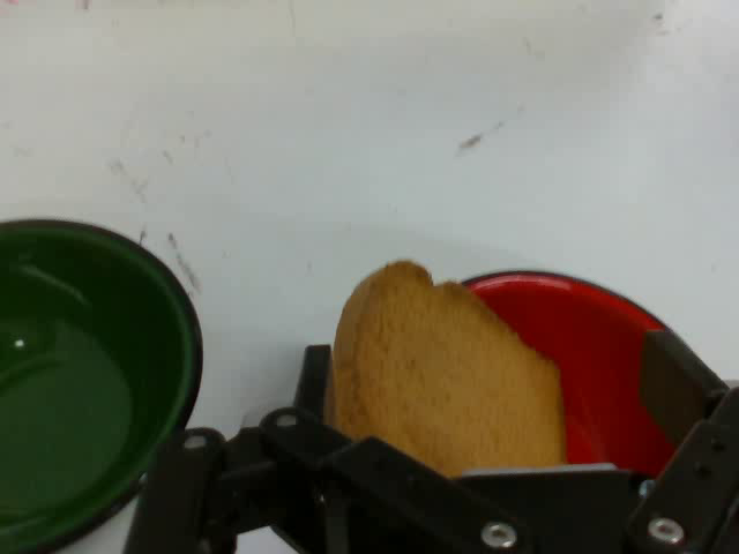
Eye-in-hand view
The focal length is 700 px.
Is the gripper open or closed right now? The gripper is open.
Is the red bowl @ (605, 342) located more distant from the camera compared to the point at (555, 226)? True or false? False
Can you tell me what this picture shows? A black gripper is around a brown, bread-like piece over a red bowl, with a green bowl to the left on a scuffed white surface.
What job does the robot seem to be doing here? Moving a bread-like piece at a red bowl
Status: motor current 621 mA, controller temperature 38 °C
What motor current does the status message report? 621 mA
